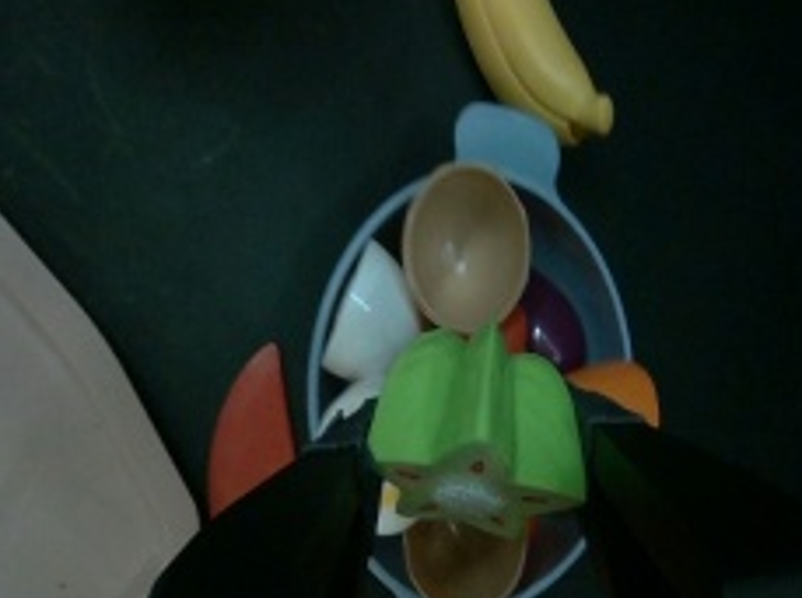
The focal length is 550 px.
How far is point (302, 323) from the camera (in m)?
0.314
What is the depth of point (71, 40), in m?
0.300
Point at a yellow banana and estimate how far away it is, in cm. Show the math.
Location: (523, 19)
Edge pixels: (470, 50), (552, 11)
Size in pixels = sqrt((552 - 470)^2 + (50 - 11)^2) = 91 px
Actual size: about 5.0 cm
Distance = focal length * actual size / size in pixels = 550 * 5.0 / 91 = 30.2 cm
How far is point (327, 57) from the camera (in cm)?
32.2
